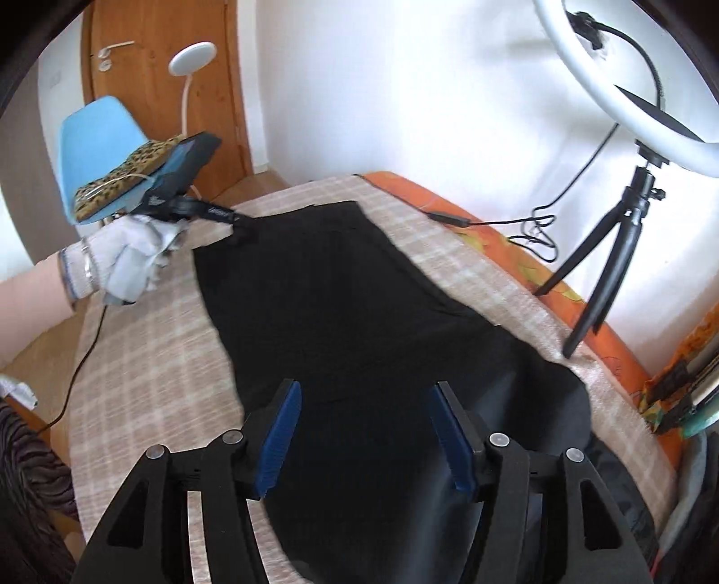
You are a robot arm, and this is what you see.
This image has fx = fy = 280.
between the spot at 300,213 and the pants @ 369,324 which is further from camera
In this photo, of the spot at 300,213 and the pants @ 369,324, the more distant one is the spot at 300,213.
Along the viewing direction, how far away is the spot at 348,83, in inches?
From the lens, the spot at 348,83 is about 20.4 in away.
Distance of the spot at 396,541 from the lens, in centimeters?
The spot at 396,541 is at a depth of 12.9 cm.
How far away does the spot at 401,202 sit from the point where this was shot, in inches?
The spot at 401,202 is at a depth of 16.8 in.
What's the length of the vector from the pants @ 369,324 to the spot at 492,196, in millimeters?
Going straight from the pants @ 369,324 to the spot at 492,196 covers 298 mm.
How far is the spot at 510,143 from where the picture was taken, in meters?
The camera is separated from the spot at 510,143 by 0.295 m.
